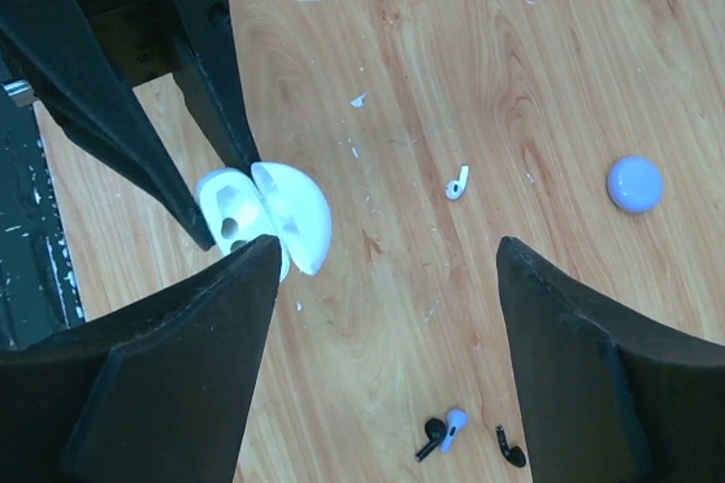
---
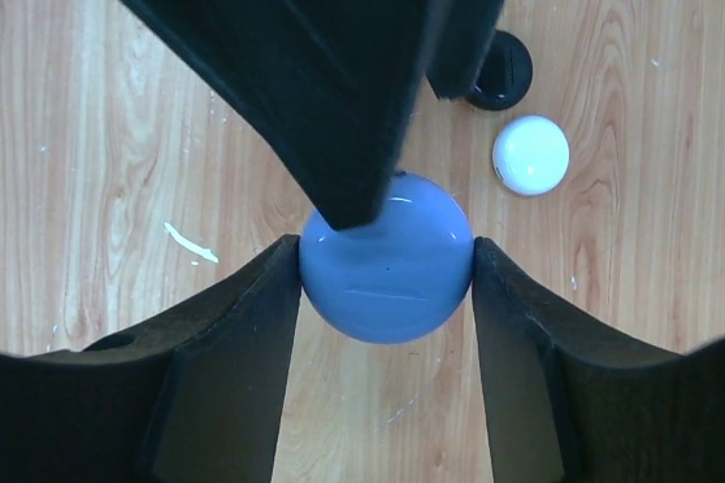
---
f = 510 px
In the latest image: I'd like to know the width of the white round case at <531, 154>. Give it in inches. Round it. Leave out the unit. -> 2
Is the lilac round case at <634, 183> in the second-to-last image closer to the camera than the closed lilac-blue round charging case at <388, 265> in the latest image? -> nope
